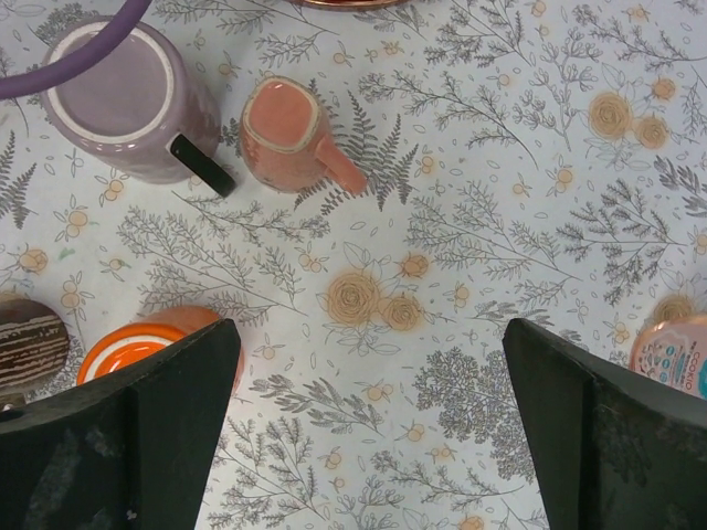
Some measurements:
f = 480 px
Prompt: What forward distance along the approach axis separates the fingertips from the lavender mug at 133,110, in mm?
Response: Around 165 mm forward.

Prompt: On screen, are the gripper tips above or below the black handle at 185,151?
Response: The gripper tips appear below the black handle at 185,151 in the photo.

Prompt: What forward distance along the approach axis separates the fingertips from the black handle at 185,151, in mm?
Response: Around 163 mm forward.

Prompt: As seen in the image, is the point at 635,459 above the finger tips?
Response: No.

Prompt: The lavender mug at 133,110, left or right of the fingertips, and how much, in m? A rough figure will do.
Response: Probably 0.14 m to the left.

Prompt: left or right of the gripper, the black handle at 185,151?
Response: My answer: left.

